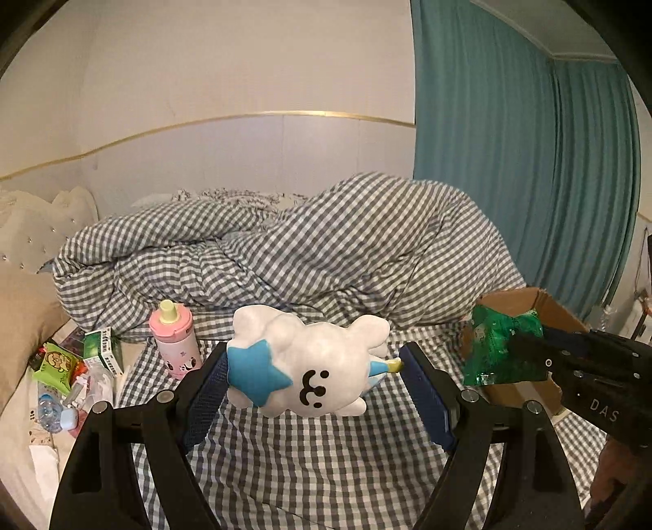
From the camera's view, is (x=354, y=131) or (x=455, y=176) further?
(x=455, y=176)

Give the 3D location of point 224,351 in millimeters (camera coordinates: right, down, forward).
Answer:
(-38, 30, 98)

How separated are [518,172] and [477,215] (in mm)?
1490

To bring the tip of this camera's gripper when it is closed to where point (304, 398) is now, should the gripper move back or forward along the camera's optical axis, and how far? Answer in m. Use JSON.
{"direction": "back", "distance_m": 0.038}

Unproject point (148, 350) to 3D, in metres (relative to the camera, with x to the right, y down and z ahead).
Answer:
(-0.373, 0.158, 0.456)

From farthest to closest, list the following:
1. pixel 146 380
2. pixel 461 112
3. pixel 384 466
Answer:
pixel 461 112, pixel 146 380, pixel 384 466

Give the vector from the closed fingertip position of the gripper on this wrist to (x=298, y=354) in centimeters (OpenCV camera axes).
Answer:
(-0.6, -0.6, -3.8)

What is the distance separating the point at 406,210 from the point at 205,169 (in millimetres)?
1090

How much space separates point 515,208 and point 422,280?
178.3 cm

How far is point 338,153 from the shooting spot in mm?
1186

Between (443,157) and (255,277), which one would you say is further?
(443,157)

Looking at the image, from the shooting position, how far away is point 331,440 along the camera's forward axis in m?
0.33

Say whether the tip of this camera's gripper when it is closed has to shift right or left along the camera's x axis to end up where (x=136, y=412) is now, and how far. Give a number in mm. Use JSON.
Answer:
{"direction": "left", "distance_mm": 61}

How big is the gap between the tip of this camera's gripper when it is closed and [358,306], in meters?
0.45

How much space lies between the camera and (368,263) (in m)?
0.51

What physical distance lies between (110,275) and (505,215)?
7.570 feet

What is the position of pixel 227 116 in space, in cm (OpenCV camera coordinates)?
(-44.9, -82.8, 103.0)

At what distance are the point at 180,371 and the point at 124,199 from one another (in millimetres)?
1312

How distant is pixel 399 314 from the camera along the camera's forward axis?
0.54 meters

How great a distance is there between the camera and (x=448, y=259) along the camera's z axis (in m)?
0.52

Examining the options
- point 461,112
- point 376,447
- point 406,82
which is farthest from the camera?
point 461,112

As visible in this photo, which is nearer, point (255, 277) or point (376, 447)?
point (376, 447)

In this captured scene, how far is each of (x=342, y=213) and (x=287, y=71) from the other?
106.1 centimetres

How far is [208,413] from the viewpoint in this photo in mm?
76

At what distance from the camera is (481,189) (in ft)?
4.61

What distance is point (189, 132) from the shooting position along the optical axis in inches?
40.65

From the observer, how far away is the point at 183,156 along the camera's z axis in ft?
3.57
